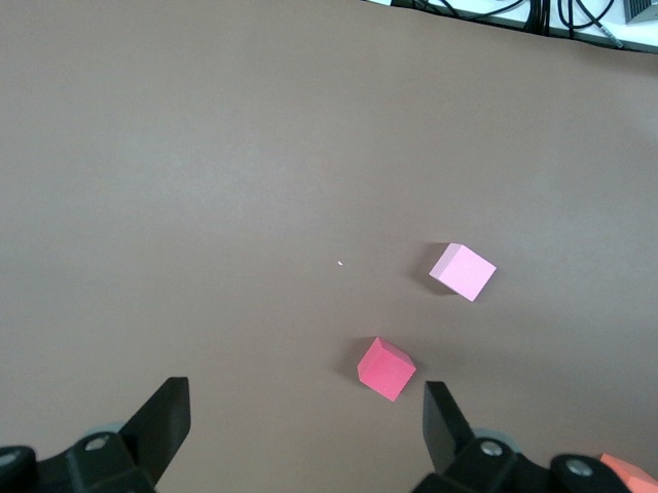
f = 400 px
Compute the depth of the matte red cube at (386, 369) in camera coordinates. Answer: 22.8 inches
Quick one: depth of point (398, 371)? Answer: 22.8 inches
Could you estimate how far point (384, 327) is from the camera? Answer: 25.1 inches
